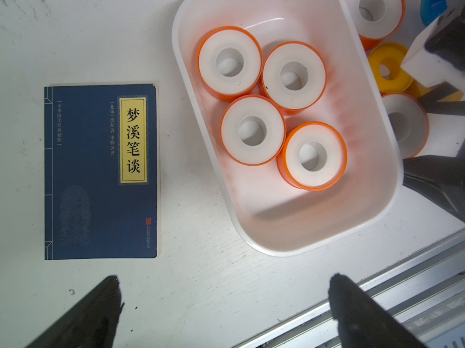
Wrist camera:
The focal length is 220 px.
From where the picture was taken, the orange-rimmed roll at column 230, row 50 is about 238 millimeters away.
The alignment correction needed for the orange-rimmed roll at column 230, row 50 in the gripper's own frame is 2 millimeters to the left and 84 millimeters up.
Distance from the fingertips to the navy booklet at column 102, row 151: 221 millimeters.
